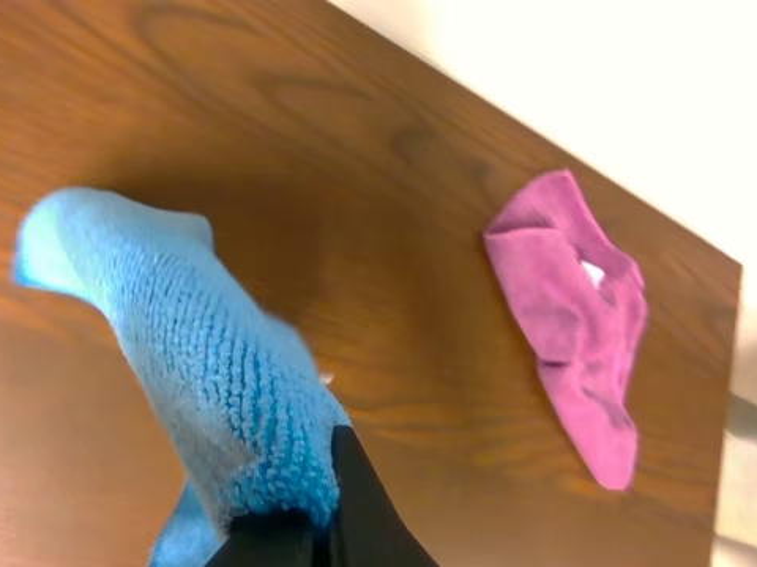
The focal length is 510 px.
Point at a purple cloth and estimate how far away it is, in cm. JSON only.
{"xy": [579, 314], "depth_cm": 50.0}
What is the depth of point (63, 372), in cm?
35.1
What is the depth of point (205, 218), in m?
0.399
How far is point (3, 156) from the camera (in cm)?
34.9
